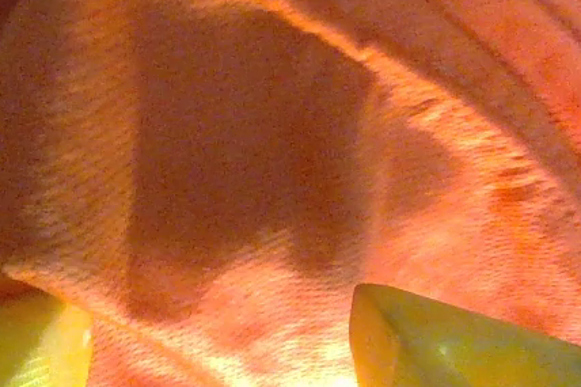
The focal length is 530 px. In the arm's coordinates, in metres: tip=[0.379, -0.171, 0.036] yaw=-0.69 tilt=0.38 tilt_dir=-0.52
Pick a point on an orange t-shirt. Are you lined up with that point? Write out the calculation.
Orange t-shirt: pixel (213, 201)
Where the gripper would land: (220, 311)
Error right in the picture ≈ 0.001 m
Error up in the picture ≈ 0.019 m
Picture right, in the arm's axes = (cos(yaw), sin(yaw)) = (cos(-0.69), sin(-0.69)) = (0.771, -0.637)
Picture up, in the arm's axes = (-sin(yaw), cos(yaw)) = (0.637, 0.771)
Move = error right * picture right + error up * picture up = 0.001 * (0.771, -0.637) + 0.019 * (0.637, 0.771) = (0.013, 0.014) m
New position = tip + move = (0.379, -0.171) + (0.013, 0.014) = (0.392, -0.157) m
Distance to move = sqrt(0.013^2 + 0.014^2) = 0.019 m
Lined up (within 0.02 m)? 0.019 < 0.02, so yes
